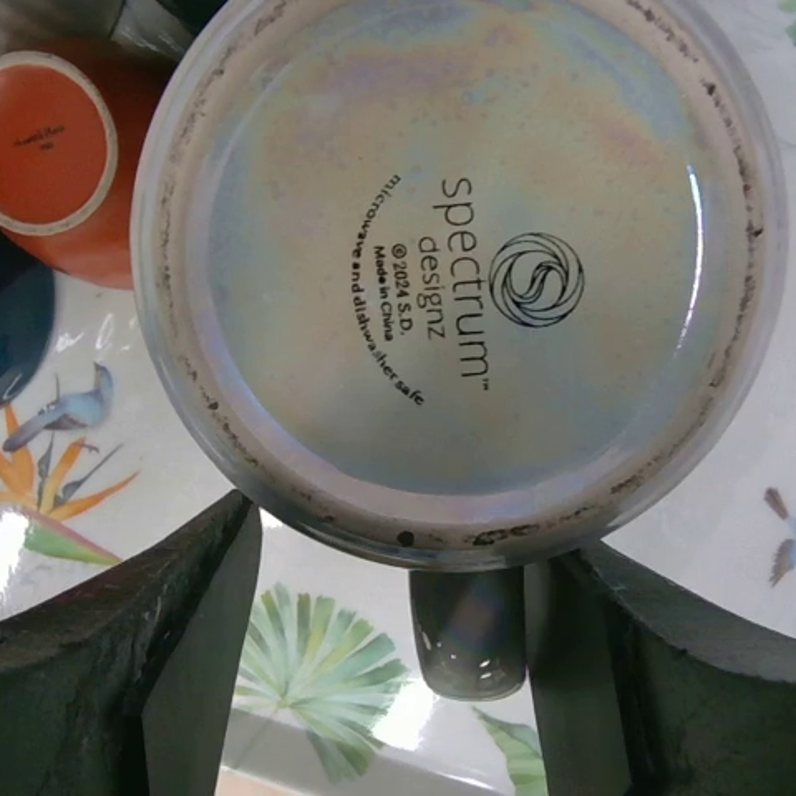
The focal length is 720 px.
Prompt: Which horizontal direction does the mug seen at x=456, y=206 take toward the orange cup in this image, right or left?
a) right
b) left
Response: b) left

Prompt: Would a robot that picked up the orange cup and carried it to the mug need to move it farther from the camera or closer to the camera?
a) closer
b) farther
Response: a) closer

